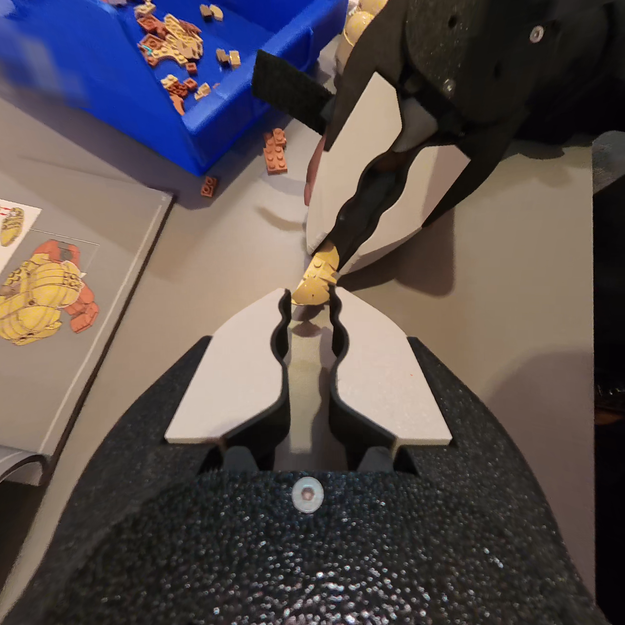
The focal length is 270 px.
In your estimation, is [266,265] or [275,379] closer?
[275,379]

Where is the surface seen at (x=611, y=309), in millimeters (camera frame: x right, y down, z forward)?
(226, -1, 202)

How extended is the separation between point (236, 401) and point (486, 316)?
19.8cm

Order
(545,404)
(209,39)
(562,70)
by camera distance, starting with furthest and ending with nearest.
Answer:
(209,39) > (562,70) > (545,404)

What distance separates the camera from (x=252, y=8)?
26.3cm

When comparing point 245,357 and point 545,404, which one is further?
point 545,404

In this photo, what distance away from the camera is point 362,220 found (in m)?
0.21

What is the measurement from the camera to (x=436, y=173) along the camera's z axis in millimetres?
146

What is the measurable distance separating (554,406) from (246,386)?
21.7 cm

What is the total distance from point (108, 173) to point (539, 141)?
38.8 centimetres

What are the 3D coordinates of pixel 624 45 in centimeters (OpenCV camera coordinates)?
(23.1, -19.7, 19.9)

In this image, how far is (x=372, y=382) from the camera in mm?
76

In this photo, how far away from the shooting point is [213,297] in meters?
0.18

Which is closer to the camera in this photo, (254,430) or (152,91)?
(254,430)

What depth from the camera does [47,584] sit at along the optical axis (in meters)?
0.04

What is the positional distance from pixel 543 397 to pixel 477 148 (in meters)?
0.17

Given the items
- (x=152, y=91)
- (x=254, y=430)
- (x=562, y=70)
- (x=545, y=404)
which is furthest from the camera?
(x=562, y=70)

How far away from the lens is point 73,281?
0.18 metres

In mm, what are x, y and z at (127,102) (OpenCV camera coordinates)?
(-118, -133, 170)

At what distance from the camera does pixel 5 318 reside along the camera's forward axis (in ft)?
0.54

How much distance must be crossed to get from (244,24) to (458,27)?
260 millimetres

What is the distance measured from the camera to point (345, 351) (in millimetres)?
88

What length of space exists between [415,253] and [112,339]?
0.728 ft
